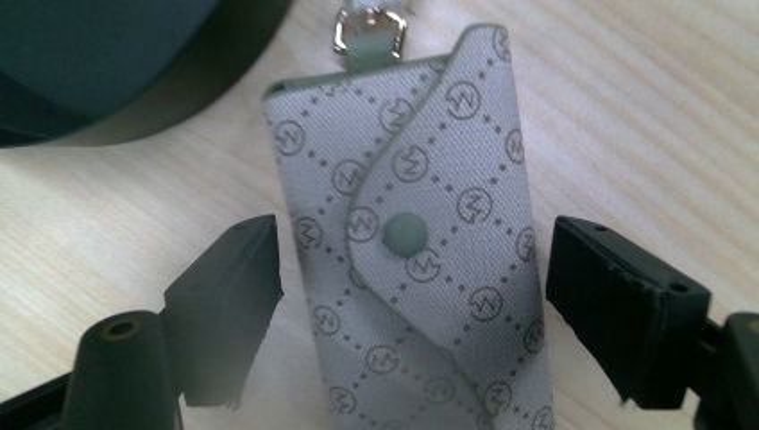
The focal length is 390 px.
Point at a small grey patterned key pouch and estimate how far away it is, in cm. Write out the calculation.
Pixel: (421, 235)
Edge pixels: (299, 257), (530, 224)
Apparent size = sqrt((530 - 299)^2 + (257 - 224)^2) = 233 px
Physical size: about 5.9 cm
Depth = focal length * physical size / apparent size = 390 * 5.9 / 233 = 9.9 cm
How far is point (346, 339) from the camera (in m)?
0.103
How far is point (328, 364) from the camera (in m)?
0.108
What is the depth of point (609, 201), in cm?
11.5
